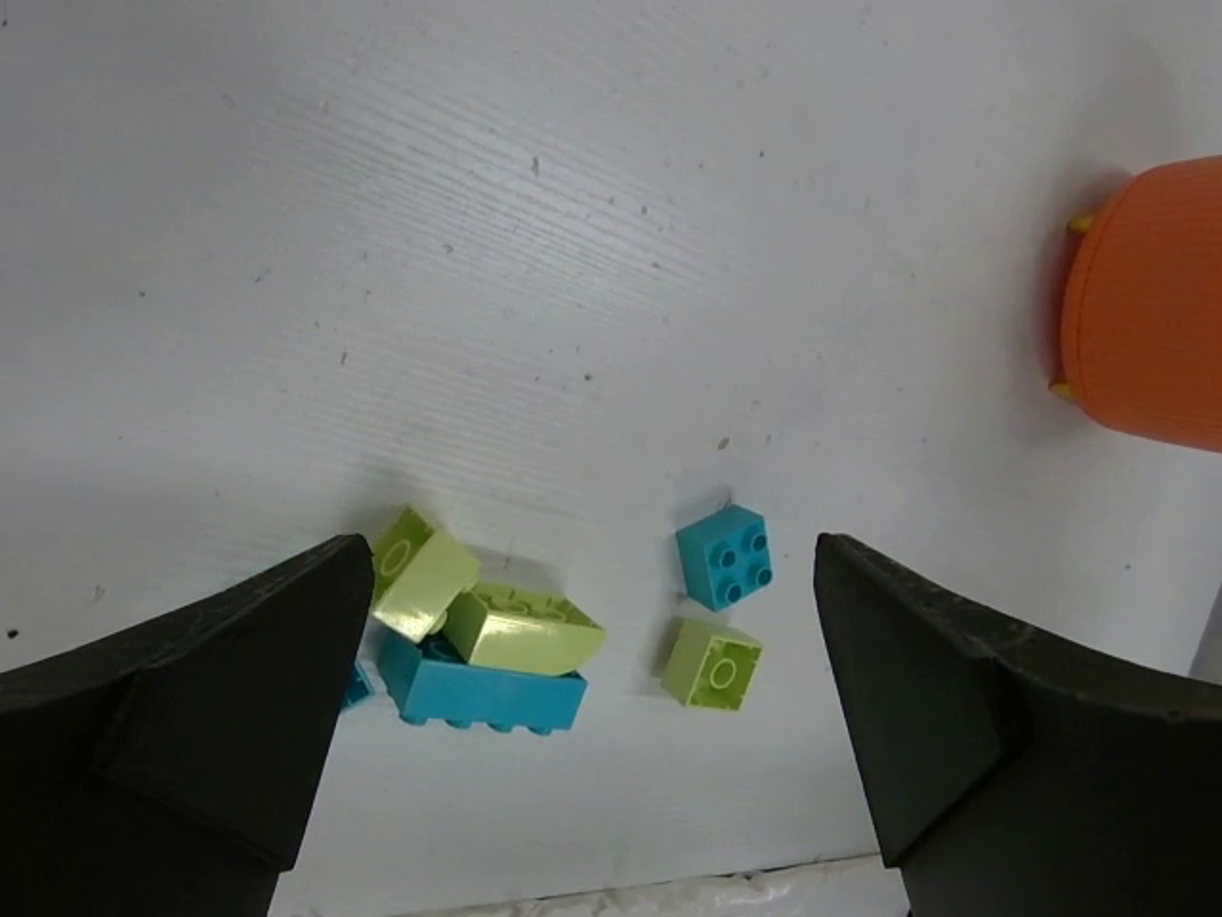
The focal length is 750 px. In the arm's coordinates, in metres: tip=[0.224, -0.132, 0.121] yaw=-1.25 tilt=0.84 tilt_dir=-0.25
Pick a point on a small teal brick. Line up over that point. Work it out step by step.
Small teal brick: pixel (722, 549)
Where the gripper would land: (421, 456)
Gap right in the picture: about 0.110 m
Gap up in the picture: about -0.045 m
Picture right, in the arm's axes = (cos(yaw), sin(yaw)) = (cos(-1.25), sin(-1.25)) = (0.315, -0.949)
Picture up, in the arm's axes = (-sin(yaw), cos(yaw)) = (0.949, 0.315)
Move = gap right * picture right + gap up * picture up = 0.110 * (0.315, -0.949) + (-0.045) * (0.949, 0.315) = (-0.008, -0.119) m
Target = tip + move = (0.224, -0.132) + (-0.008, -0.119) = (0.216, -0.251) m
Distance to move = sqrt((-0.008)^2 + (-0.119)^2) = 0.119 m
Lined up to begin with (within 0.02 m)? 0.119 >= 0.02, so no
